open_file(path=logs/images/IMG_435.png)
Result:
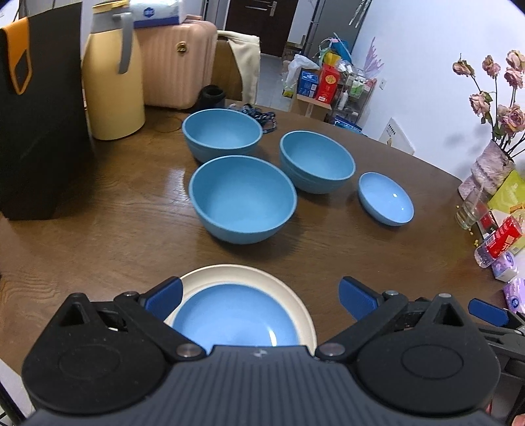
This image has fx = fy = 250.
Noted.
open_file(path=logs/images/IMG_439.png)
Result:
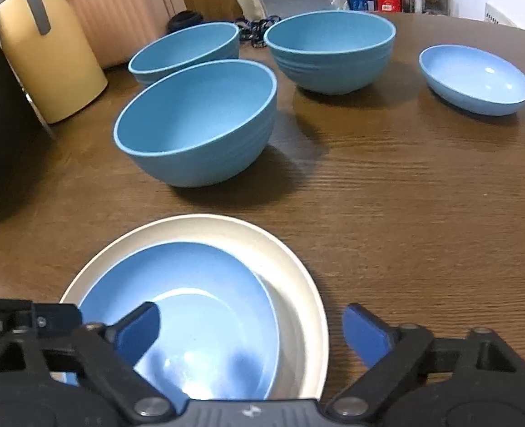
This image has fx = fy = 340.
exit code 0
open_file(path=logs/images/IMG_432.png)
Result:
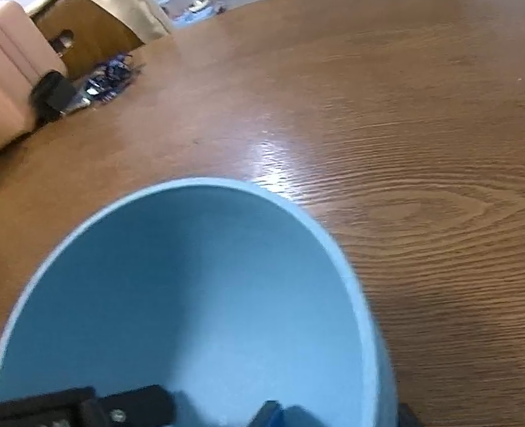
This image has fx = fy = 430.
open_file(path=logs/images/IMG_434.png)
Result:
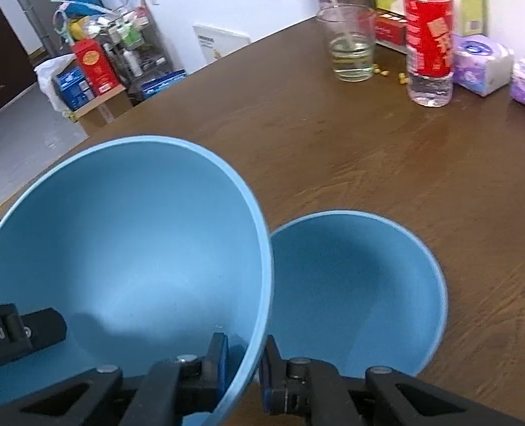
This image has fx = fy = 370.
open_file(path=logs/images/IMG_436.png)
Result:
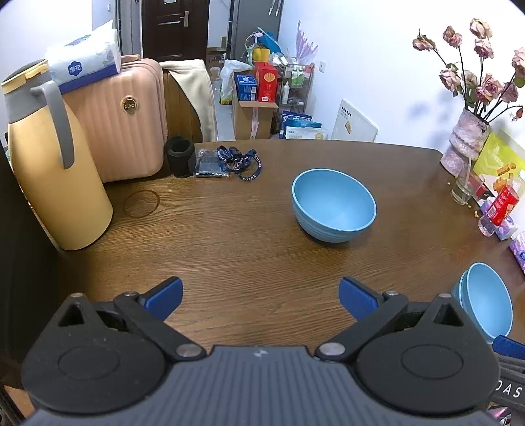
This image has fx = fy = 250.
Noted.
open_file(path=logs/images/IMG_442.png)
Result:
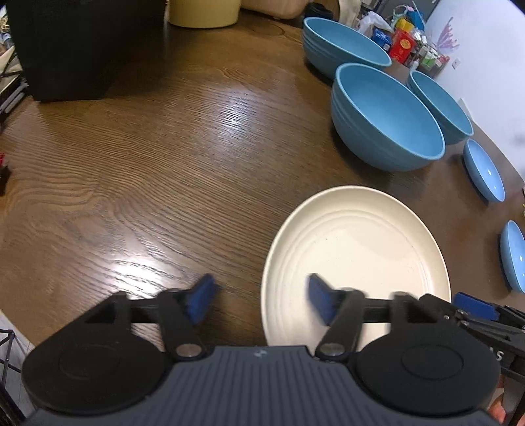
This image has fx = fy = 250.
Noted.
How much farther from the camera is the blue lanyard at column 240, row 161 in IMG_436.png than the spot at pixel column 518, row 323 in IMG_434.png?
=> 270 mm
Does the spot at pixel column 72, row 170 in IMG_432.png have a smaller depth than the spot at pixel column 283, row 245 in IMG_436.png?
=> no
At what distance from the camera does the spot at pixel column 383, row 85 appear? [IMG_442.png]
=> 256 mm
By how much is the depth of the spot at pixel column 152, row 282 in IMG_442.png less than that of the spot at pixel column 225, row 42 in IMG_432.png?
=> 340 mm
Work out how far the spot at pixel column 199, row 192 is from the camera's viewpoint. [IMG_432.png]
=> 140 mm
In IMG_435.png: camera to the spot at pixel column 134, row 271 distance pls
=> 295 mm
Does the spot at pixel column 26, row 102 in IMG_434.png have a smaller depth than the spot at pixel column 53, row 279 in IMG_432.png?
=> no
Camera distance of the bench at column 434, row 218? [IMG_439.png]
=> 235 mm
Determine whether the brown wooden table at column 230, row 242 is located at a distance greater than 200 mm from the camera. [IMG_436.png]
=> yes
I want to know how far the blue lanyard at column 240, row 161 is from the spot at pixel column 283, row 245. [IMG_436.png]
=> 220 mm
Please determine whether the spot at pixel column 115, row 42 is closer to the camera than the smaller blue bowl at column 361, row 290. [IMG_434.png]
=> no
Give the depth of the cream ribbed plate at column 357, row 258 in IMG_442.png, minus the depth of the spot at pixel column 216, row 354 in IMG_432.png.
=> 37 mm
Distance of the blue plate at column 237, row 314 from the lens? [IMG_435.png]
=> 280 mm
